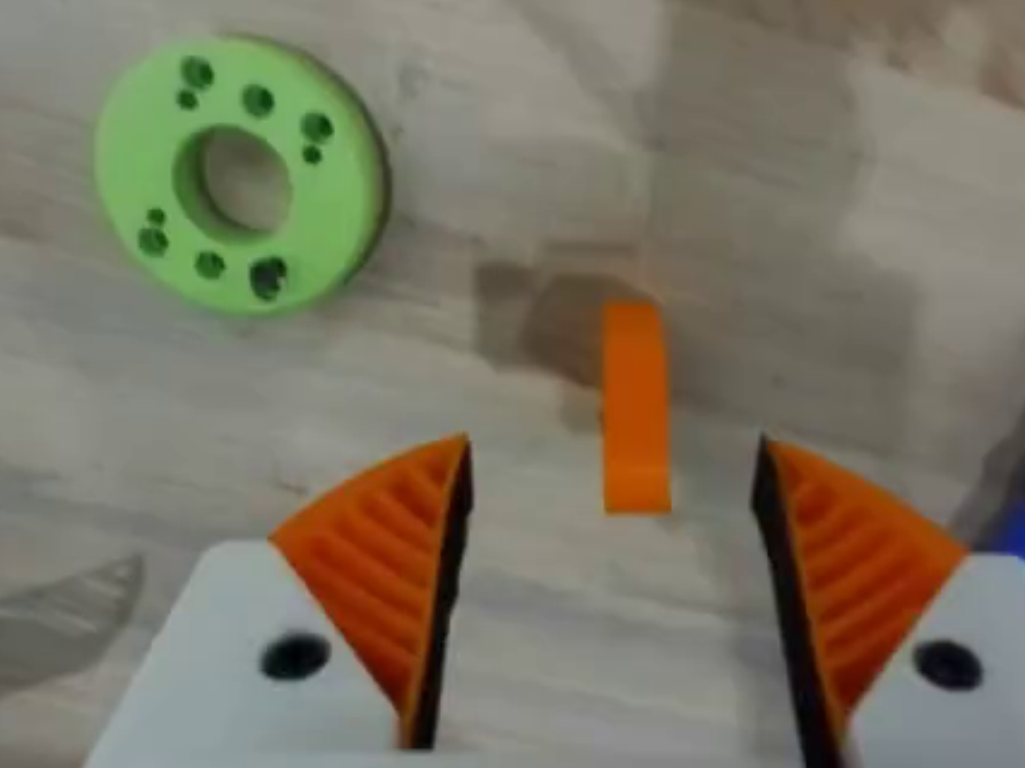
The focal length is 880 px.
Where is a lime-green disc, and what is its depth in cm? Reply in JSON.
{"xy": [222, 83], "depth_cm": 26.4}
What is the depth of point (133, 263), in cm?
30.8
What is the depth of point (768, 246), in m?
0.312
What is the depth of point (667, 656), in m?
0.390
